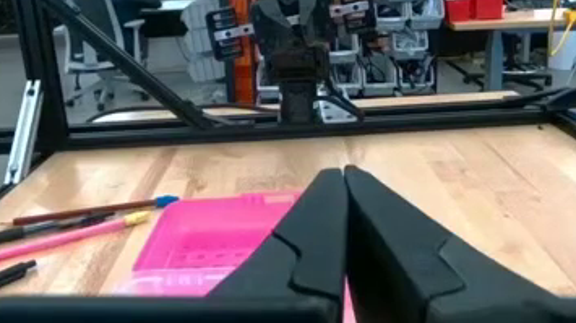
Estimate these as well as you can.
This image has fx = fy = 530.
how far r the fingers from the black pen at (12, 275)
44.0 cm
